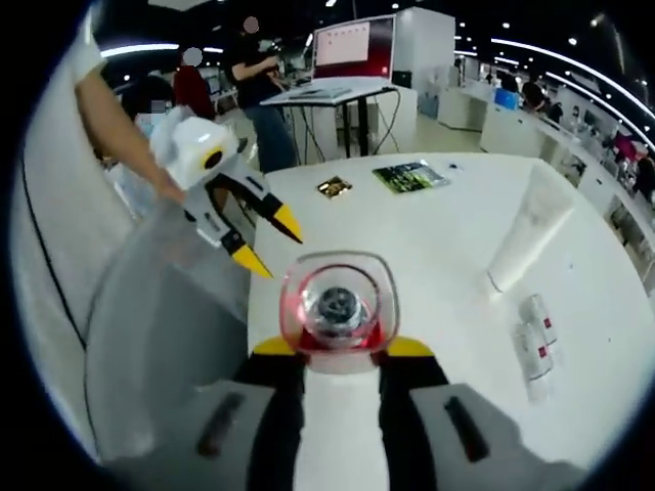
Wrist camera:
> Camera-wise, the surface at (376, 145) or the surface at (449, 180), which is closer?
the surface at (449, 180)
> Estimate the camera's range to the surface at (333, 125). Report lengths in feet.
5.7 feet
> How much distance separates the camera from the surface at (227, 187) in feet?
0.7 feet
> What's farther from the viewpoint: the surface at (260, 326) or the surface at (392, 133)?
the surface at (392, 133)
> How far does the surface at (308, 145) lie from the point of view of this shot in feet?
6.1 feet
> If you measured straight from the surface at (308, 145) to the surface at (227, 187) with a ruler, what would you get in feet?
6.0 feet
